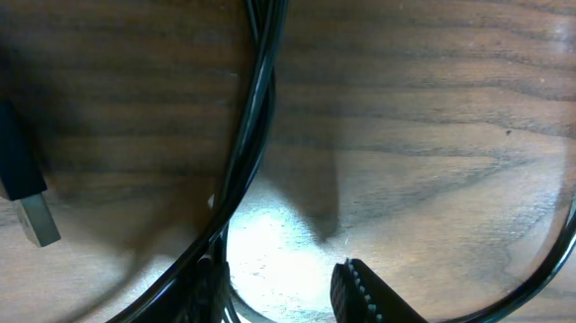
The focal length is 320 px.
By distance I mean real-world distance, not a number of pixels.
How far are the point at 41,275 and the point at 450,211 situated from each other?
13.1 centimetres

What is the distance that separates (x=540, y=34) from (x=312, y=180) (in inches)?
3.10

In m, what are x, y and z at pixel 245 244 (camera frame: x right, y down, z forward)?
(-0.013, 0.026, 0.100)

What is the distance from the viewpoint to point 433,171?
0.105m

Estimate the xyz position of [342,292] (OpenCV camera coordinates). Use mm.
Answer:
(16, 38, 92)

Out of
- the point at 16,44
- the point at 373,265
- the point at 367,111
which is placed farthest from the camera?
the point at 373,265

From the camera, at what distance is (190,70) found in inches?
3.09

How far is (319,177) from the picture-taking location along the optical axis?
9.7 cm

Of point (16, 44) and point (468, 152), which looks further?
point (468, 152)

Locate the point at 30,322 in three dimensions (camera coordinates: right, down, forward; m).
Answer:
(-0.079, 0.049, 0.095)

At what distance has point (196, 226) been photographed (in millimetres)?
95

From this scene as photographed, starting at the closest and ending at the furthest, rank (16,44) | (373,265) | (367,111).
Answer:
(16,44) < (367,111) < (373,265)

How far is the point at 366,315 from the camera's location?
0.071 m

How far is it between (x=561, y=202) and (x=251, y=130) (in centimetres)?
12.1

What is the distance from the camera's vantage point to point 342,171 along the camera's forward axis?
0.321ft

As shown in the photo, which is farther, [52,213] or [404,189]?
[404,189]

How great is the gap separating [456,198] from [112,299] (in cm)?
11.8

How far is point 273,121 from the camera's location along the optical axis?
0.088 metres

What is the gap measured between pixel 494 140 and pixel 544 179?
0.030 m

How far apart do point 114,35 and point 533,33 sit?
0.113m

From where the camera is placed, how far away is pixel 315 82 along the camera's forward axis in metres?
0.086

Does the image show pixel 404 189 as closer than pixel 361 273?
No

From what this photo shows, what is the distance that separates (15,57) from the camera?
0.070m
